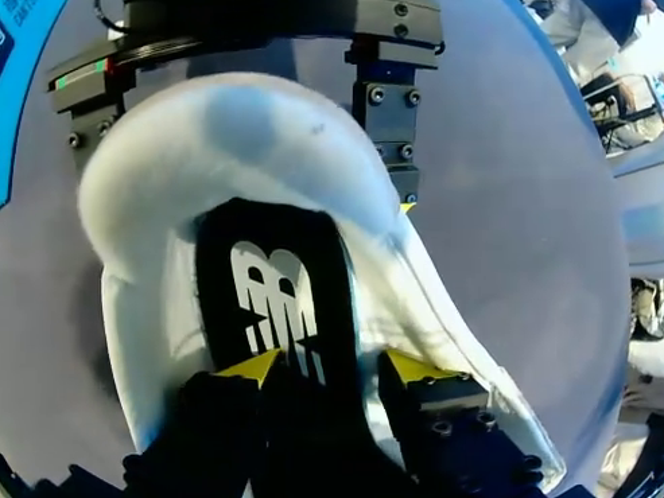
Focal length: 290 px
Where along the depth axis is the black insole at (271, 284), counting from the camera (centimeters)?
10.0 centimetres
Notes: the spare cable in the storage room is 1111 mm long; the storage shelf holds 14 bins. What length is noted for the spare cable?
1111 mm
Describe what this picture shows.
A close, wide-angle view of a white shoe with a black insole on a grey surface, with black gripper fingers with yellow tips at the bottom and black hardware at the top.
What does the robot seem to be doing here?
It seems to be handling a shoe with its gripper.
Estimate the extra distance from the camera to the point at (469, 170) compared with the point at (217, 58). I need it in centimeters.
3.3 centimetres
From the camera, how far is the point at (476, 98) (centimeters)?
18.3 centimetres
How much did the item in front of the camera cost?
Can't tell from the photo.
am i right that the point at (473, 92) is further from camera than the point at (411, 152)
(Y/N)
Y
